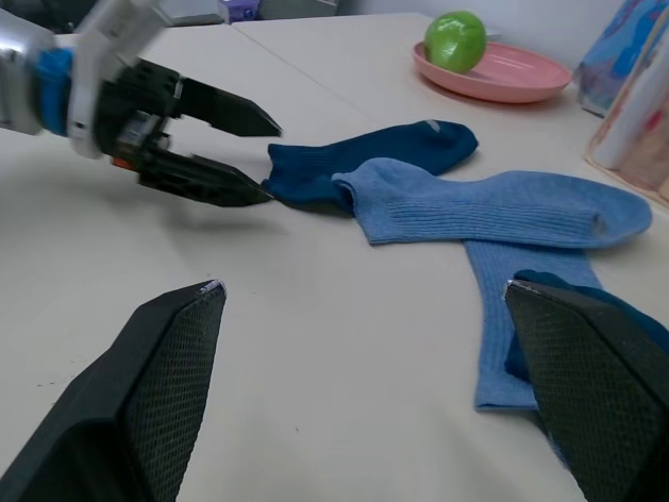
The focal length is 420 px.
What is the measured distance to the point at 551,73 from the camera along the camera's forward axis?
0.52 metres

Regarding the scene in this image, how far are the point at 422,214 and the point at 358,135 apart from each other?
11.6 cm

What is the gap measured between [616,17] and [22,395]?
2.077ft

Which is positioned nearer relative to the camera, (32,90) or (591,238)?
(32,90)

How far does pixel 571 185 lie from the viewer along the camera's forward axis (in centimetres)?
31.2

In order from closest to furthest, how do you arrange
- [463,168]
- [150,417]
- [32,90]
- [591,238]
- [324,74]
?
[150,417]
[32,90]
[591,238]
[463,168]
[324,74]

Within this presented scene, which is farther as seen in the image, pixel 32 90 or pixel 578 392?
pixel 32 90

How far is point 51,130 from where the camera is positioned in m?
0.23

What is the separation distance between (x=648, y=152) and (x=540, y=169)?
0.09 m

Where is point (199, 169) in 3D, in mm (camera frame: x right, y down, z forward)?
(-75, -45, 230)

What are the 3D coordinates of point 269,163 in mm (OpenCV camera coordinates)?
(-50, -67, 318)

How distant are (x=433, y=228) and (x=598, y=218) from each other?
0.12m

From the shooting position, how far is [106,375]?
6.1 centimetres

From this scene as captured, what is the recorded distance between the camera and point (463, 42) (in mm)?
476

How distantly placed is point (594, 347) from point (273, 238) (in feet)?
0.68

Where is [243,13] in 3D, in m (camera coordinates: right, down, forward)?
(-0.226, -0.585, 1.013)

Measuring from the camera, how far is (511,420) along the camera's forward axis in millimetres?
182

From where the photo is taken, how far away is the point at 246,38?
0.57m

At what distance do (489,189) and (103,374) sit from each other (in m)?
0.29

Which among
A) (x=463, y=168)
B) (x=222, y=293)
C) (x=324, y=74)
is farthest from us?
(x=324, y=74)

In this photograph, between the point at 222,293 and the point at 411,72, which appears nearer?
the point at 222,293

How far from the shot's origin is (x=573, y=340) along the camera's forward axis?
7.6 cm

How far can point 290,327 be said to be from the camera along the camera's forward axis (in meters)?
0.21
